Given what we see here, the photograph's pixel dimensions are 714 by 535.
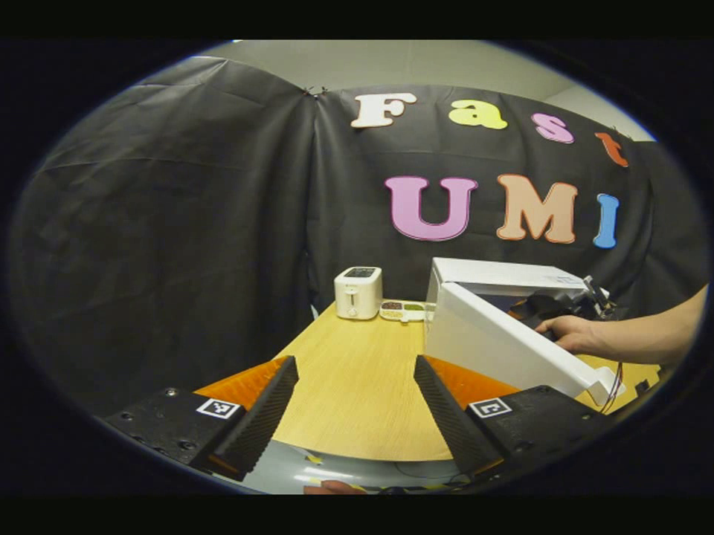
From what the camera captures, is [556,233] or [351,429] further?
[556,233]

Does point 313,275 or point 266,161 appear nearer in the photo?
point 266,161

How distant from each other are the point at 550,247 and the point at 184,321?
124.3 cm

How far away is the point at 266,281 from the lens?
0.771 metres

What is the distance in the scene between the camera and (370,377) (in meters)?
0.472

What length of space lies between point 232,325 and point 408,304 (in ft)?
2.010

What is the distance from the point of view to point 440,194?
0.770 meters

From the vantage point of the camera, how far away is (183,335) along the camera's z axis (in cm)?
49.4

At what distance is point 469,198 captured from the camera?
744mm

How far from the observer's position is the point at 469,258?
0.796 meters

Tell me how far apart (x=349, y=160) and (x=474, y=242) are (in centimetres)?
58.0

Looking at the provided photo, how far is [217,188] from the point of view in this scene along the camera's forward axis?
0.550 m

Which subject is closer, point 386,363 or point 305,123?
point 386,363

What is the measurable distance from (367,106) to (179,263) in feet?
2.985

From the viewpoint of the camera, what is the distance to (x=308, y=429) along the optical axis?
1.016 ft

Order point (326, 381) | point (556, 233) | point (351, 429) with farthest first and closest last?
1. point (556, 233)
2. point (326, 381)
3. point (351, 429)

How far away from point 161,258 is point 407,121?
941 millimetres

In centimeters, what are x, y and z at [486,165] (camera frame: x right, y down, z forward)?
(46.4, -42.1, 69.3)

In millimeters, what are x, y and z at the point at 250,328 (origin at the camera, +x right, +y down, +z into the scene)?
(-359, 230, 718)

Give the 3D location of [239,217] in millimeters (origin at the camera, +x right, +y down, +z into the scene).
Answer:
(-351, -173, 639)

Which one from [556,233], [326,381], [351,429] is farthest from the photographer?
[556,233]

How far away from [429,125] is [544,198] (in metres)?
0.529

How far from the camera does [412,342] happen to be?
2.019ft
